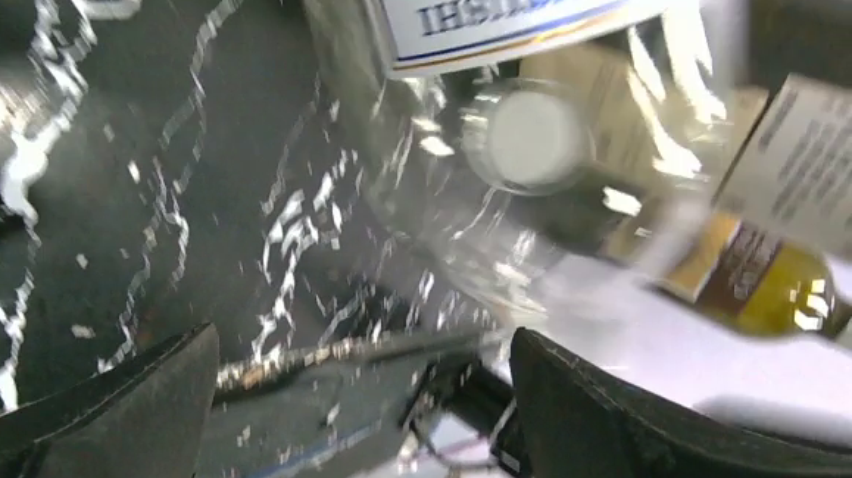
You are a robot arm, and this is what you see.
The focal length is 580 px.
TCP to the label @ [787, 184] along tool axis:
0.048 meters
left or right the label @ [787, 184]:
right
